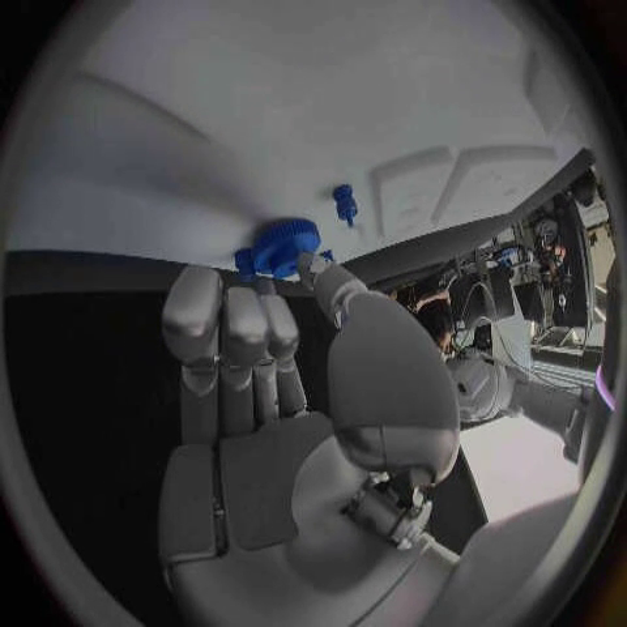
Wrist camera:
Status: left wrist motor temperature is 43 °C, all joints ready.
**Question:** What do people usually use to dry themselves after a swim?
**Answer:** A towel

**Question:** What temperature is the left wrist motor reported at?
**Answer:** 43 °C

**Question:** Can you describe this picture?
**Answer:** A grey robotic hand reaches toward blue plastic parts on a pale surface, with cluttered equipment in the background at the right.

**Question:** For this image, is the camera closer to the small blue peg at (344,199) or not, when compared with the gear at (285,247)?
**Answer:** Yes.

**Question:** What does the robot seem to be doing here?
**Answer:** Handling a blue plastic part

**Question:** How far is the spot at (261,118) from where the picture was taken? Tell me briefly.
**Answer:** Roughly 50 millimetres.

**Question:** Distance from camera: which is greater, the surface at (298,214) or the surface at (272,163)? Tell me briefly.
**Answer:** The farther one is the surface at (298,214).

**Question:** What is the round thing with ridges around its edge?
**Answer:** It looks like a blue plastic gear.

